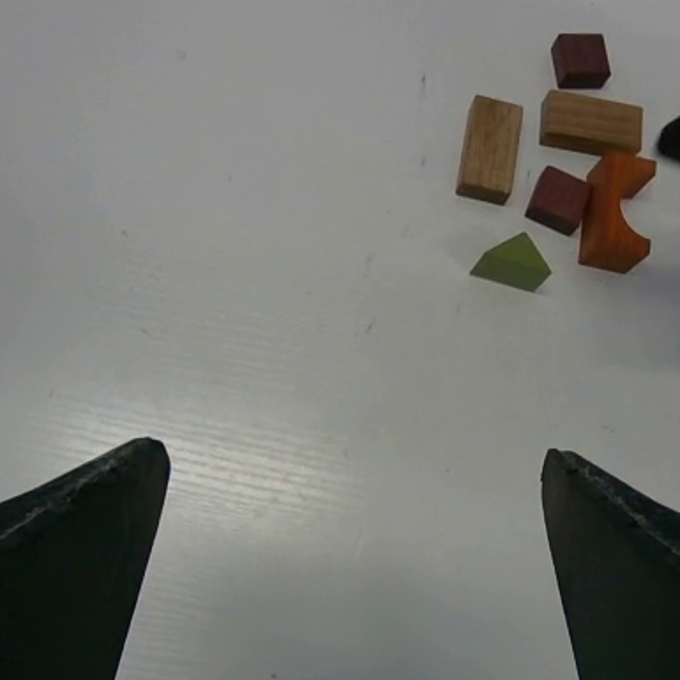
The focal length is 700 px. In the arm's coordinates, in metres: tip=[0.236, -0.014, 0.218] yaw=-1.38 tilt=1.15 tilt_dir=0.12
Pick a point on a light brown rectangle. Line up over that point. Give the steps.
Light brown rectangle: pixel (493, 128)
Where the gripper would land: (304, 520)
Gap right in the image ≈ 0.101 m
Gap up in the image ≈ 0.222 m
Image right, in the arm's axes = (cos(yaw), sin(yaw)) = (cos(-1.38), sin(-1.38)) = (0.190, -0.982)
Image up, in the arm's axes = (-sin(yaw), cos(yaw)) = (0.982, 0.190)
Move = gap right × image right + gap up × image up = 0.101 × (0.190, -0.982) + 0.222 × (0.982, 0.190) = (0.237, -0.057) m
Target = tip + move = (0.236, -0.014) + (0.237, -0.057) = (0.473, -0.071) m
Length of the move = √(0.237² + (-0.057)²) = 0.244 m
Already lined up (within 0.02 m)? 0.244 ≥ 0.02, so no
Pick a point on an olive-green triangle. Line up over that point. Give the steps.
Olive-green triangle: pixel (513, 262)
Where the gripper would land: (304, 520)
Gap right in the image ≈ 0.104 m
Gap up in the image ≈ 0.134 m
Image right, in the arm's axes = (cos(yaw), sin(yaw)) = (cos(-1.38), sin(-1.38)) = (0.190, -0.982)
Image up, in the arm's axes = (-sin(yaw), cos(yaw)) = (0.982, 0.190)
Move = gap right × image right + gap up × image up = 0.104 × (0.190, -0.982) + 0.134 × (0.982, 0.190) = (0.151, -0.077) m
Target = tip + move = (0.236, -0.014) + (0.151, -0.077) = (0.387, -0.091) m
Length of the move = √(0.151² + (-0.077)²) = 0.169 m
Already lined up (within 0.02 m)? 0.169 ≥ 0.02, so no
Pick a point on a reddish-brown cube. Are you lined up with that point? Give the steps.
Reddish-brown cube: pixel (560, 198)
Where the gripper would land: (304, 520)
Gap right in the image ≈ 0.139 m
Gap up in the image ≈ 0.181 m
Image right, in the arm's axes = (cos(yaw), sin(yaw)) = (cos(-1.38), sin(-1.38)) = (0.190, -0.982)
Image up, in the arm's axes = (-sin(yaw), cos(yaw)) = (0.982, 0.190)
Move = gap right × image right + gap up × image up = 0.139 × (0.190, -0.982) + 0.181 × (0.982, 0.190) = (0.204, -0.102) m
Target = tip + move = (0.236, -0.014) + (0.204, -0.102) = (0.440, -0.116) m
Length of the move = √(0.204² + (-0.102)²) = 0.228 m
Lined up (within 0.02 m)? 0.228 ≥ 0.02, so no
